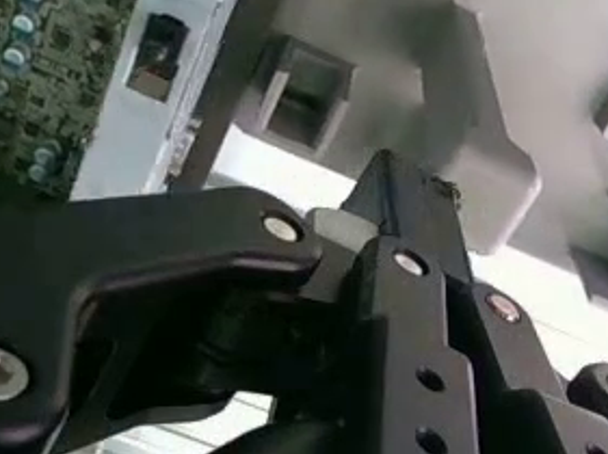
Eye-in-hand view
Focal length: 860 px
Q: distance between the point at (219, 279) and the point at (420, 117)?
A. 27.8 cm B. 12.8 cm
A
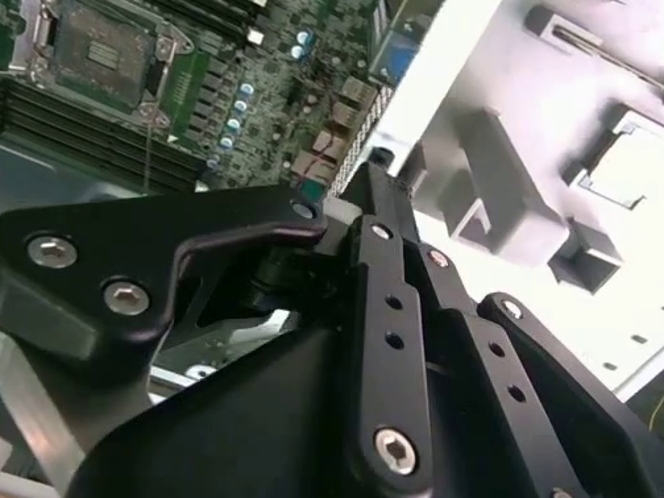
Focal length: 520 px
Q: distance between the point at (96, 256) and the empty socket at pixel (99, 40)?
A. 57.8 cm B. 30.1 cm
B
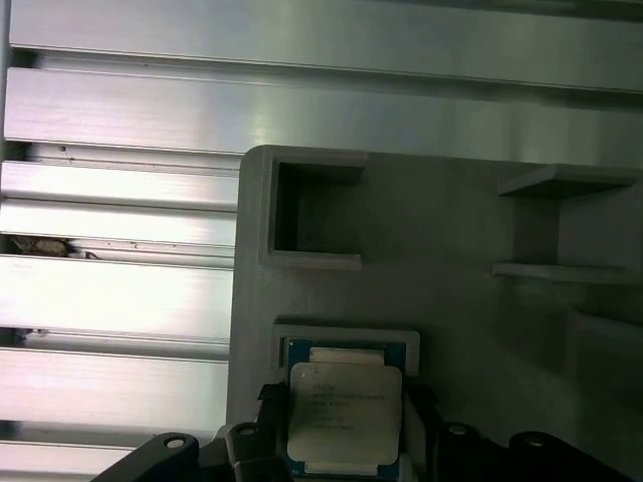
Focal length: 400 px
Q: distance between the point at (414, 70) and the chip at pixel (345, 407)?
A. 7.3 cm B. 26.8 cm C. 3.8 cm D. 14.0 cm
D
